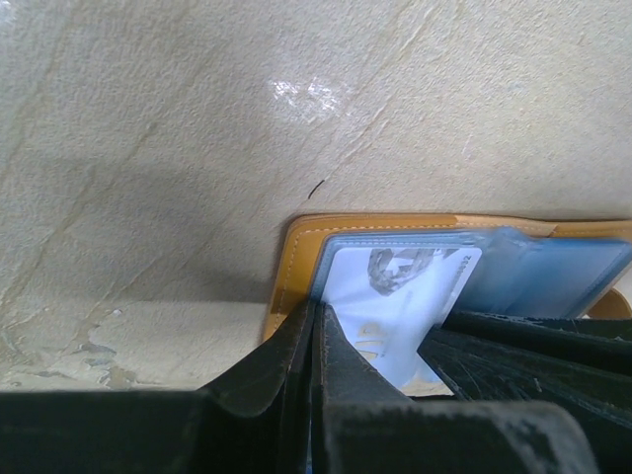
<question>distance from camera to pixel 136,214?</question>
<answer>~10.9cm</answer>
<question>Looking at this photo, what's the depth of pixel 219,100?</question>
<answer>~9.5cm</answer>
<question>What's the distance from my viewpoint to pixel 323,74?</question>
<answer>~9.6cm</answer>
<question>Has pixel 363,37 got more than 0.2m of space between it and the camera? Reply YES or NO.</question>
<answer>NO</answer>
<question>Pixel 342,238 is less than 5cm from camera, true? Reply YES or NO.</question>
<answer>NO</answer>
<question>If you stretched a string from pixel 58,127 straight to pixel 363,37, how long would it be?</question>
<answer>~6.7cm</answer>
